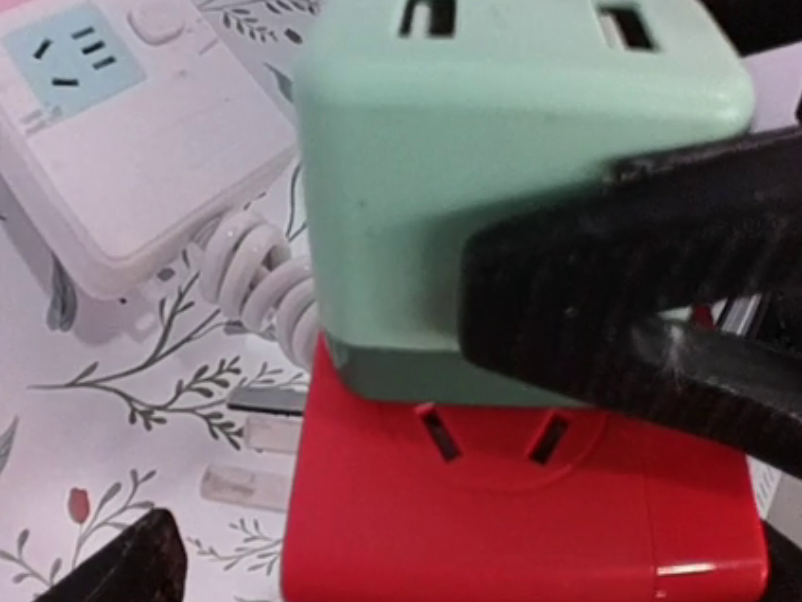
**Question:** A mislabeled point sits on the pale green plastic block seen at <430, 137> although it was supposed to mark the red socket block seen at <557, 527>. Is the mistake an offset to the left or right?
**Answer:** Left

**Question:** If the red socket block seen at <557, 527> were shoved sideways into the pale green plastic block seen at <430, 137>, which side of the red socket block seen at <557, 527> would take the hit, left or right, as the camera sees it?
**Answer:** Left

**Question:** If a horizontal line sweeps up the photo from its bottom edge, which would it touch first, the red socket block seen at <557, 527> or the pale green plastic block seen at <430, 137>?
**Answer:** The red socket block

